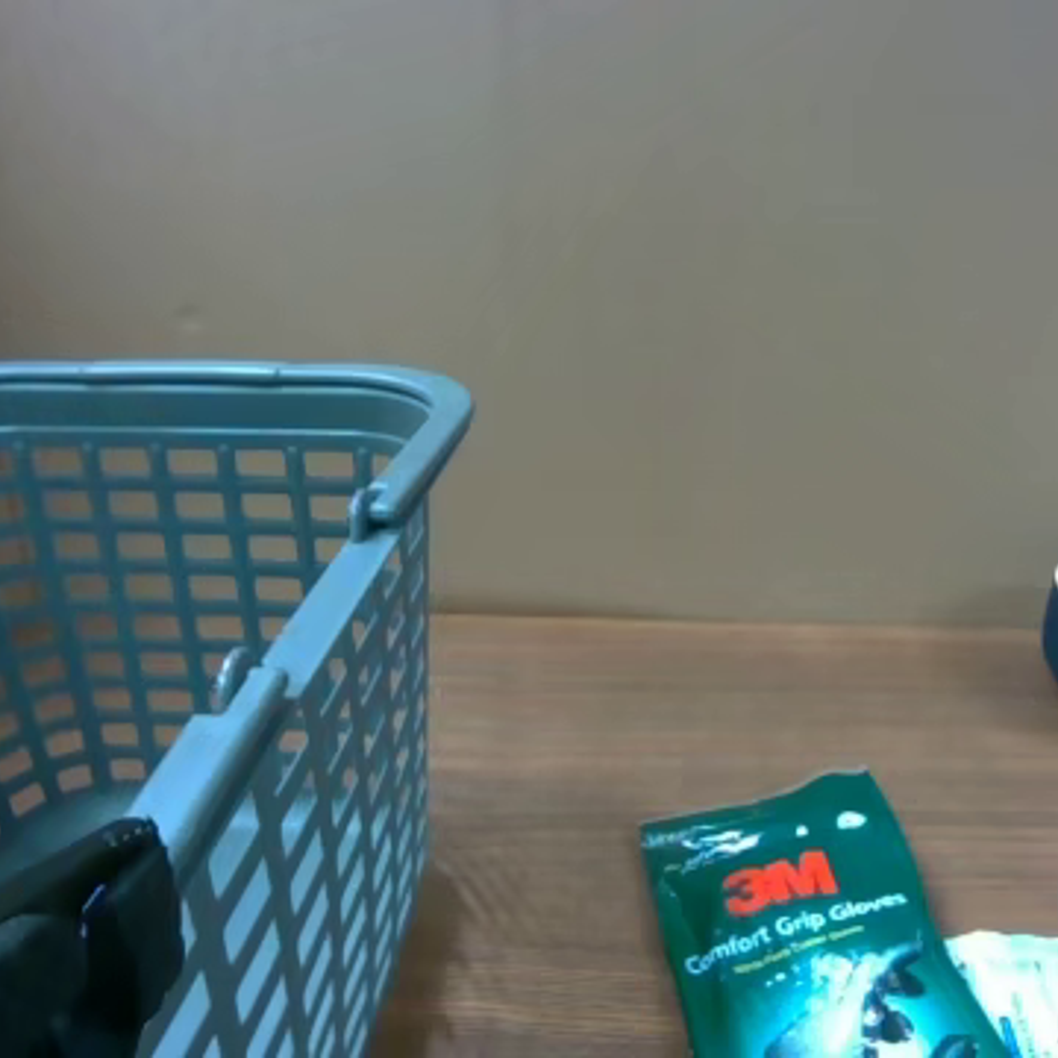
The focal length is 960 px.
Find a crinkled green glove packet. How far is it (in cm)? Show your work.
Pixel: (806, 959)
Opposite edges: (676, 980), (929, 912)
Span in pixels = √((929 - 676)² + (980 - 912)²) = 262 px
Real span ≈ 12.6 cm
Depth = focal length · real span / span in pixels = 960 · 12.6 / 262 = 46.2 cm
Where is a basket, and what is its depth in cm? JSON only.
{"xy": [19, 545], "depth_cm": 50.4}
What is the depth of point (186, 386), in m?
0.444
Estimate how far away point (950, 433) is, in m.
0.710
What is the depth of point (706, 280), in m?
0.674
